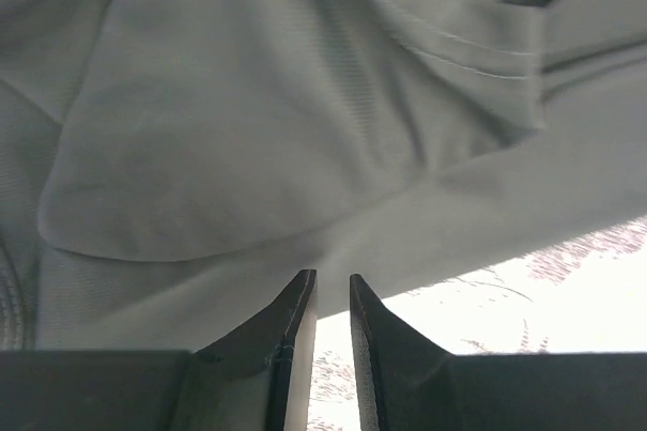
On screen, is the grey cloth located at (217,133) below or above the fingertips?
Above.

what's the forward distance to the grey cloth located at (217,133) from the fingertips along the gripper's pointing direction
About 0.038 m.

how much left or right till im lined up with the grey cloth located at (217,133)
Left: 0.040 m.

